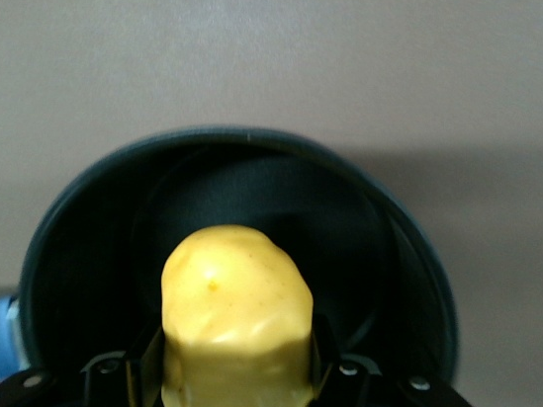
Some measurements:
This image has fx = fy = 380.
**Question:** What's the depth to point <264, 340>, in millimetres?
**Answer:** 122 mm

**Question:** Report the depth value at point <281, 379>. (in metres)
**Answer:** 0.124 m

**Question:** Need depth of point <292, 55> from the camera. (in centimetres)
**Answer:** 20.1 cm

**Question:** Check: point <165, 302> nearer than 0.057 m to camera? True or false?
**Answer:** false

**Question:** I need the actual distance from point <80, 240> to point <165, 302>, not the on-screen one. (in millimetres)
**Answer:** 63 mm

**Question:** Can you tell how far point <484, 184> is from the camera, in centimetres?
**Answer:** 20.9 cm

